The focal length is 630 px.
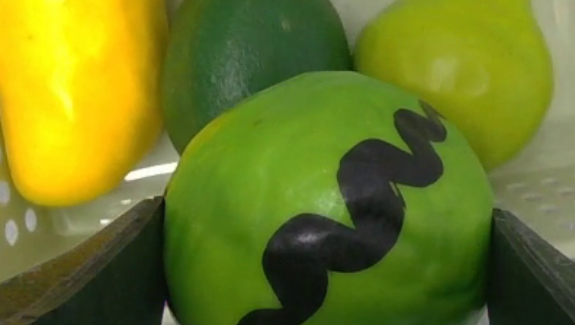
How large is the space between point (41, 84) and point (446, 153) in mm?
145

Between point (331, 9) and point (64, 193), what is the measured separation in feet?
0.375

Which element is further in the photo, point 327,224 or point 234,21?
point 234,21

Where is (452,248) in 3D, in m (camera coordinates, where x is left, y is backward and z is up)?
(-0.032, -0.120, -0.017)

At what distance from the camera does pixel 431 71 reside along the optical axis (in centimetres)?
19.9

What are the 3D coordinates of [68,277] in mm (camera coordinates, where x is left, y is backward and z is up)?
(33, -101, -18)

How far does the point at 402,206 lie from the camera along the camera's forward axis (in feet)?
0.385

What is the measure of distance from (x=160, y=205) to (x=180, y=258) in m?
0.019

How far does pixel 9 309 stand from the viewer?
0.088m

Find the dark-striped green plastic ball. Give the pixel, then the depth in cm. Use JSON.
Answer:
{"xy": [328, 238], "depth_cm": 11.4}

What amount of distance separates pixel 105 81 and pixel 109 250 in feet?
0.376

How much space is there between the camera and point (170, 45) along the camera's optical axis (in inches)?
8.33

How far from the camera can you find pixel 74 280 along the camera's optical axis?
0.100m

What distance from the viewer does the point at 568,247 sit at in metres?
0.194

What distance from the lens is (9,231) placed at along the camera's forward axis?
0.234 meters

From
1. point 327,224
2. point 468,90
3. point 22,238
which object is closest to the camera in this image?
point 327,224

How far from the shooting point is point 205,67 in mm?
202

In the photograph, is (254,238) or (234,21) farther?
(234,21)
